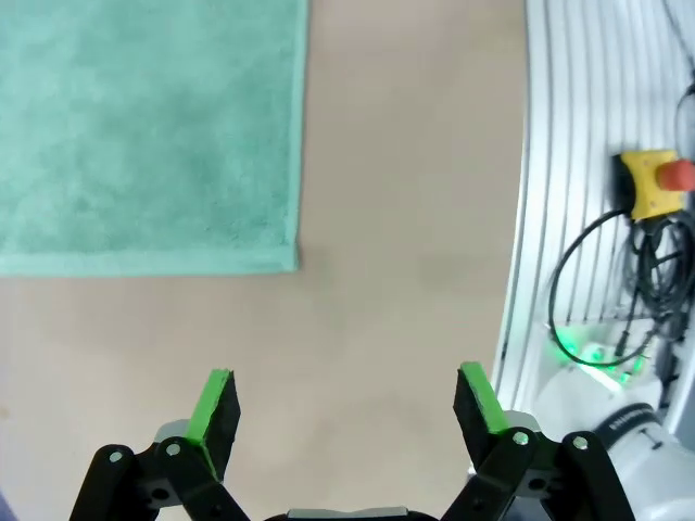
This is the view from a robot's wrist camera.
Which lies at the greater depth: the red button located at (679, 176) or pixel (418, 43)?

The red button located at (679, 176)

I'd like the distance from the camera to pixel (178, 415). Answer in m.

0.30 m

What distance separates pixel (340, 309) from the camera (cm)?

28 cm

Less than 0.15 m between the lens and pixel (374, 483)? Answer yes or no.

No

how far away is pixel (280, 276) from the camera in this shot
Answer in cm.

27 cm

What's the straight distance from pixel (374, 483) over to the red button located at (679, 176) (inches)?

18 in

